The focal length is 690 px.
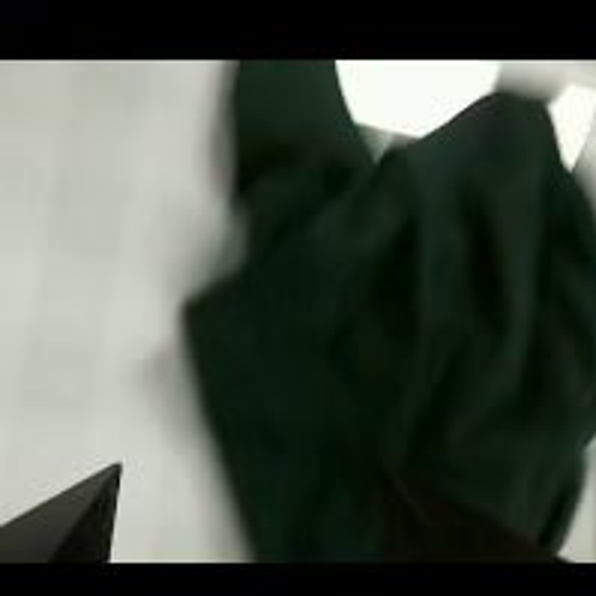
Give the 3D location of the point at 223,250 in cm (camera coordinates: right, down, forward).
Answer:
(-4.2, -2.7, 38.2)

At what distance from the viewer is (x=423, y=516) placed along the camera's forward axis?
0.522 ft

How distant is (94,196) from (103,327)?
2.87 inches

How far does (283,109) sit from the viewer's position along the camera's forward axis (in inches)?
15.54

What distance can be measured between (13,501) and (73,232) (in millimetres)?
142

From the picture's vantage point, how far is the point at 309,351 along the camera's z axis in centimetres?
36.2

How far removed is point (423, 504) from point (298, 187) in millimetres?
247

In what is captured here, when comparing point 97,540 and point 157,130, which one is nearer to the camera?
point 97,540

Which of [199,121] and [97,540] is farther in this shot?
[199,121]

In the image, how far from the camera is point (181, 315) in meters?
0.366

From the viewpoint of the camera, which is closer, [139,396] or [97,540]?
[97,540]

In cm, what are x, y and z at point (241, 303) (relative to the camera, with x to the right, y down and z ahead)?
(-3.0, 0.3, 36.3)

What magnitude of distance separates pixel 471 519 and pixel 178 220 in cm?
26.6

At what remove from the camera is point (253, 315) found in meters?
0.362

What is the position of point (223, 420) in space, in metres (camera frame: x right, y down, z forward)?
(-0.039, 0.064, 0.355)

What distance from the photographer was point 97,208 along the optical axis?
0.368 meters

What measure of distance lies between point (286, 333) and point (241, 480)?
0.080 metres

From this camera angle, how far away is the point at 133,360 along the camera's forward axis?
0.352m

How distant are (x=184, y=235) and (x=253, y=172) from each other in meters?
0.052

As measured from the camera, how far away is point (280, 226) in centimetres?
37.4

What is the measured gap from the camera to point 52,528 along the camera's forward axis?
5.51 inches
